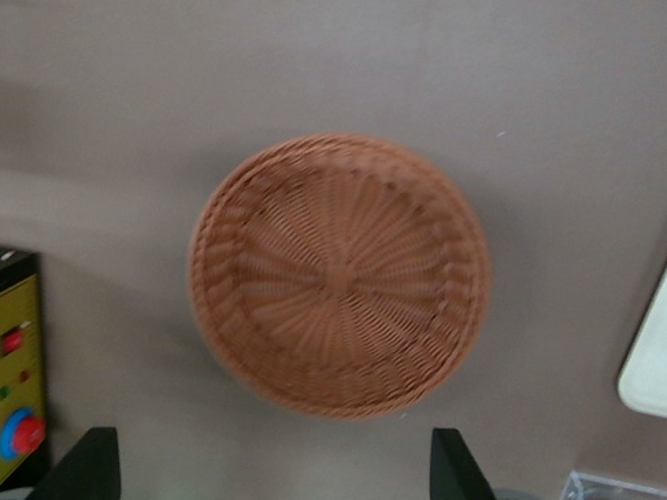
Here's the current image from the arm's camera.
Input: Find the distance between the round reddish-brown wicker basket near x=340, y=274 and the spot at x=311, y=302.
A. 4.4 centimeters
B. 1.6 centimeters
C. 2.7 centimeters
Output: A
Input: Is the spot at x=508, y=423 more distant from the camera than 100 centimeters?
A. No
B. Yes
Output: A
Input: Estimate, in the real 3D scene, the distance from the spot at x=41, y=129 to the spot at x=274, y=199.
A. 26.2 centimeters
B. 6.4 centimeters
C. 12.9 centimeters
Output: A
